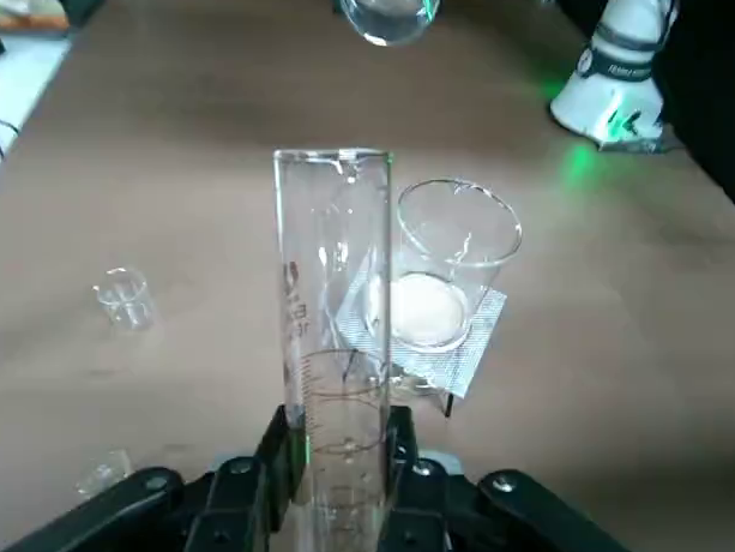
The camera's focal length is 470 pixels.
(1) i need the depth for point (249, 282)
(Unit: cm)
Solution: 58 cm
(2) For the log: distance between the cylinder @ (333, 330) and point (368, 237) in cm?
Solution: 3 cm
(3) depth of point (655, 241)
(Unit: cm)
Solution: 73 cm
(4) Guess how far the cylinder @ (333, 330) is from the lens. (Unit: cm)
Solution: 12 cm
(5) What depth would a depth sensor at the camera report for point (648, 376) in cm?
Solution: 57 cm
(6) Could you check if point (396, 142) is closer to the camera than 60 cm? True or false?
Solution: False
